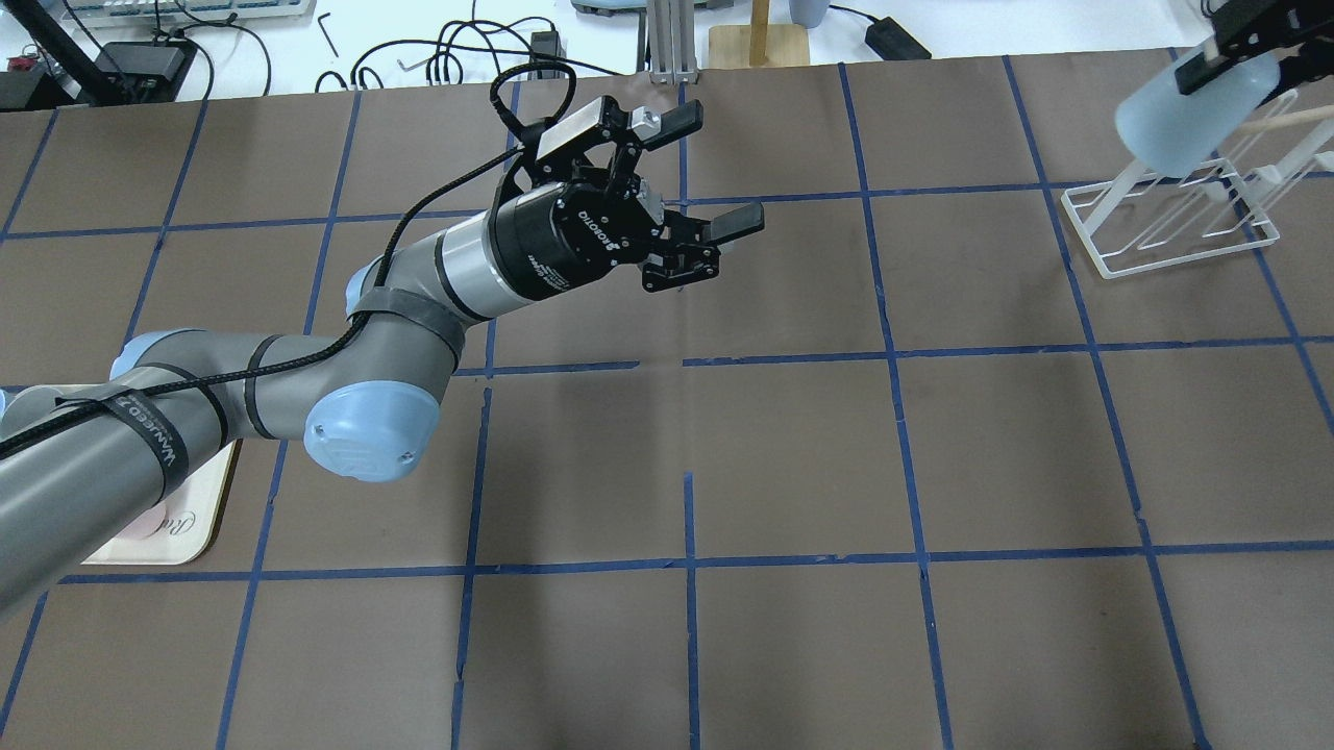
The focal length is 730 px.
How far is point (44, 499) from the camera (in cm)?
36.3
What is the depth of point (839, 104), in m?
1.036
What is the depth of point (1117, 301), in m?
0.885
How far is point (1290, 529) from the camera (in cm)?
76.9
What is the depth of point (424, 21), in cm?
127.1
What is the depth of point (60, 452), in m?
0.381
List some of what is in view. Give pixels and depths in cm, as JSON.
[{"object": "silver aluminium frame post", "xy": [672, 23], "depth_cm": 97.0}, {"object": "black power adapter", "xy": [127, 72], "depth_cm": 121.3}, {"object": "wooden mug tree stand", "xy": [761, 43], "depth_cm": 114.8}]
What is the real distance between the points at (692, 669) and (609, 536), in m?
0.163
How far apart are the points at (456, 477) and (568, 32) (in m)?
0.803
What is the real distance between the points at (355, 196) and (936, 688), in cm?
94.9
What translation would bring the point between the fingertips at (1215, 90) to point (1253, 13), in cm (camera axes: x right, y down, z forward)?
-4.0, -1.5, -8.5
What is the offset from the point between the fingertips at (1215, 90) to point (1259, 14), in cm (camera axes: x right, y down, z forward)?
-3.9, -1.3, -8.9
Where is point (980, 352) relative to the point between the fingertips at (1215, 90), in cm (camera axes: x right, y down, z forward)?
-3.9, 18.7, 32.2
